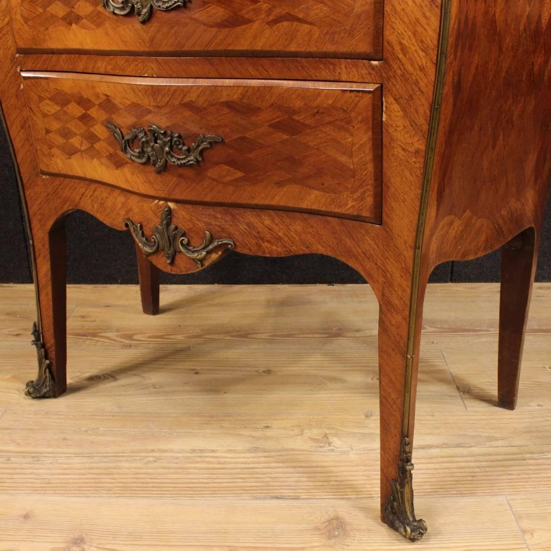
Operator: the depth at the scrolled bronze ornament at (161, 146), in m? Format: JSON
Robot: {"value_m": 1.29}
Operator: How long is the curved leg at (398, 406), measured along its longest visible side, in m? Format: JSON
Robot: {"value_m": 0.29}
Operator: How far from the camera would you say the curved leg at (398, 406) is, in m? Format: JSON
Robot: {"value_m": 1.28}
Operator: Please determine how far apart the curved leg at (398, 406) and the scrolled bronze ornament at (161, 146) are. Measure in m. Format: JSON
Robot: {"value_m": 0.41}
